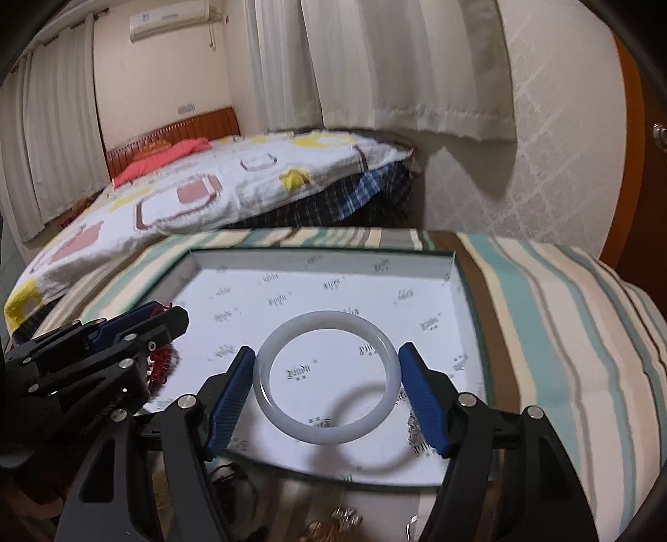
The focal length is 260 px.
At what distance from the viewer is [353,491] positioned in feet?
0.38

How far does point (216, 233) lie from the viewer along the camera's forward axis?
18.47 inches

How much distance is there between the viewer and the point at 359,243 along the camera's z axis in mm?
354

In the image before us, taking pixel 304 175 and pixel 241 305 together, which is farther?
pixel 304 175

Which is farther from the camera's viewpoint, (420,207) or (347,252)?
(420,207)

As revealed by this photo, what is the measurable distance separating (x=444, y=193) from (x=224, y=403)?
0.93 meters

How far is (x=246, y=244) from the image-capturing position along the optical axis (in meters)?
0.40

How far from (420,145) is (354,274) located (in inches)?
29.72

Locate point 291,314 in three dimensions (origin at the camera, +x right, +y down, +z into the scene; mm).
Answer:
(-32, 27, 242)

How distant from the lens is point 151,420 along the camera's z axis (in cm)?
6.4

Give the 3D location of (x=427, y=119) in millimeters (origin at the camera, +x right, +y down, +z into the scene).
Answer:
(332, -542, 652)

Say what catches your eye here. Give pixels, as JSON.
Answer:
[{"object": "striped bedcover", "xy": [563, 334]}, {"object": "pale white bangle", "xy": [326, 377]}]

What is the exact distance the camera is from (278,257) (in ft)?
0.94

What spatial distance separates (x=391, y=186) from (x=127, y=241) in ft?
2.64

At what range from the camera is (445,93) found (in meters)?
0.52

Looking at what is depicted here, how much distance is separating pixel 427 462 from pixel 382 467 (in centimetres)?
2.9

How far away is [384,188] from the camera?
2.377 ft
